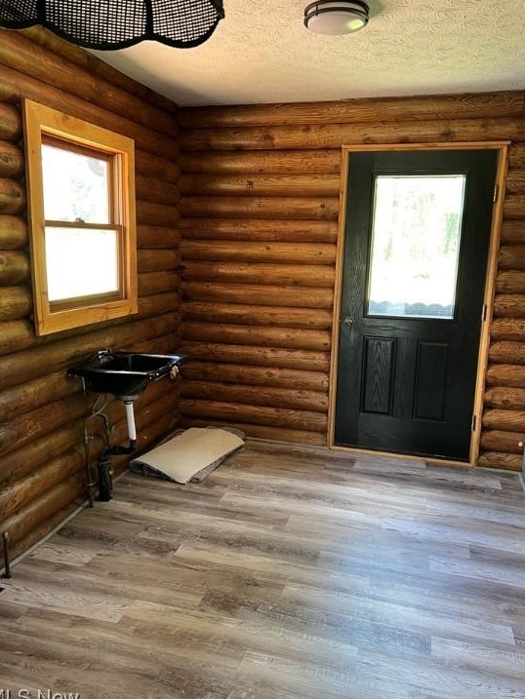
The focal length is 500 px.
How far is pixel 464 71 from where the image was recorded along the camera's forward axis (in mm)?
3082

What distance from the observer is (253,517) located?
124 inches

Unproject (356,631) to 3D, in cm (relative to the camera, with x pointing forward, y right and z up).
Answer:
(222, 41, -124)

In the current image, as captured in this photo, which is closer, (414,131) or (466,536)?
(466,536)

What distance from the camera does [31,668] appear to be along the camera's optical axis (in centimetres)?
198

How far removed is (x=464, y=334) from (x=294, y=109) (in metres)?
2.16

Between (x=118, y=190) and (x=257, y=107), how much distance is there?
1348mm

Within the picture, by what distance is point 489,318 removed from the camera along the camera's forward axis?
373 cm

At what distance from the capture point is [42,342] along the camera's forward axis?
2.70 meters

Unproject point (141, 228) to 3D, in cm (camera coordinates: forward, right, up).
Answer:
(369, -89, 89)

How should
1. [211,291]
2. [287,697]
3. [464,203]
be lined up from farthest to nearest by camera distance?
[211,291], [464,203], [287,697]

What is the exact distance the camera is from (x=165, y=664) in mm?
2026

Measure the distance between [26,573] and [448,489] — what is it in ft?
8.85

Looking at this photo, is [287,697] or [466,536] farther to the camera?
[466,536]

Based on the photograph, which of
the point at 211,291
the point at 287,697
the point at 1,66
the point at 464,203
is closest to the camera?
the point at 287,697

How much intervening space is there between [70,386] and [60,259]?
0.75m

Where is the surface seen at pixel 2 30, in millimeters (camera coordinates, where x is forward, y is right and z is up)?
(2312, -1199, 1472)

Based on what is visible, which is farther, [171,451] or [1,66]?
[171,451]

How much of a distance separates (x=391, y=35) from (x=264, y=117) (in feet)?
4.94

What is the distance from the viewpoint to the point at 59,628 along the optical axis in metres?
2.19

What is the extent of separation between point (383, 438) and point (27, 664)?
2.89m

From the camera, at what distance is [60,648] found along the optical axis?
208 centimetres

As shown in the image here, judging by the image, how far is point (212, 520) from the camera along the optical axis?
310cm
